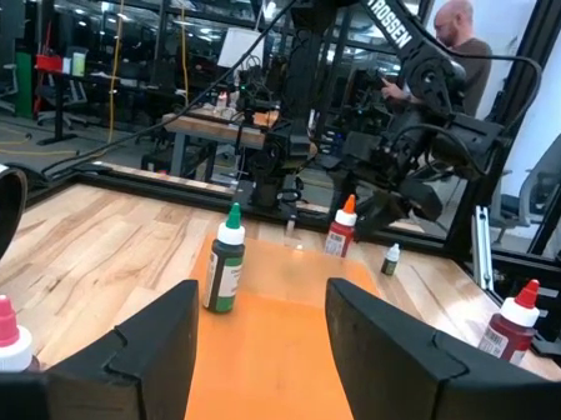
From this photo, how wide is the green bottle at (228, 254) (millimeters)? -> 33
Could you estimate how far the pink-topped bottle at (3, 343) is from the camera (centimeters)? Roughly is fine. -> 21
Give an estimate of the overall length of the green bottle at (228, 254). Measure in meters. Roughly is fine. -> 0.12
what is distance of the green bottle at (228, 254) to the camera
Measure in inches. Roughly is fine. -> 16
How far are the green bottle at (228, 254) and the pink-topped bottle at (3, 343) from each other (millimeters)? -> 243
